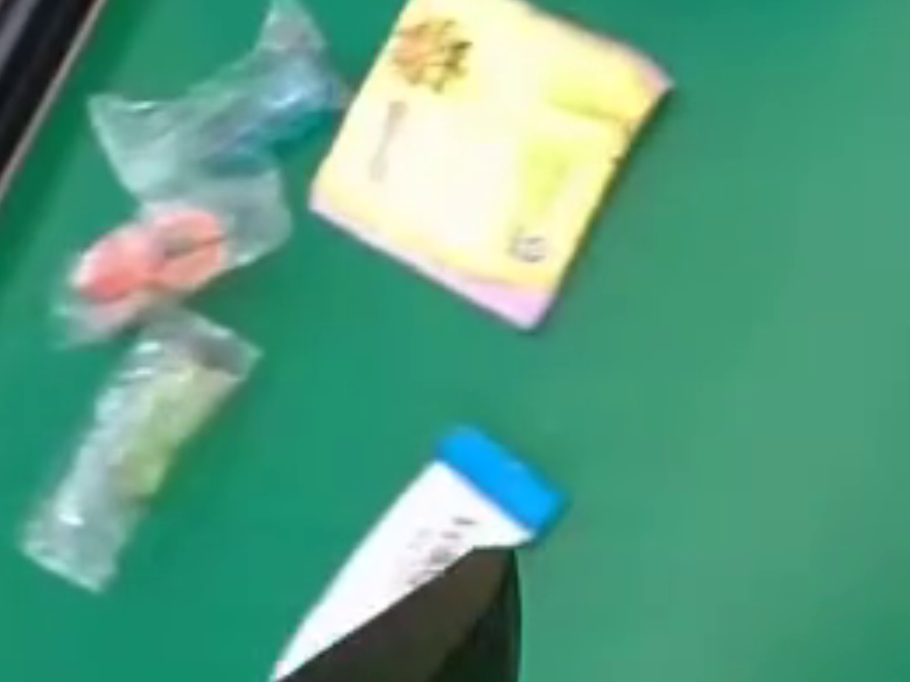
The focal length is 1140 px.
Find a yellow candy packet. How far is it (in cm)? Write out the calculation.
Location: (502, 103)
Endpoints: (417, 266), (552, 17)
Size in the image = sqrt((552 - 417)^2 + (266 - 17)^2) = 283 px
Physical size: about 8.1 cm
Depth = focal length * physical size / size in the image = 1140 * 8.1 / 283 = 32.6 cm
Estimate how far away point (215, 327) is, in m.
0.328
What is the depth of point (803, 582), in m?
0.278
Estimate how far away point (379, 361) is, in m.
0.317
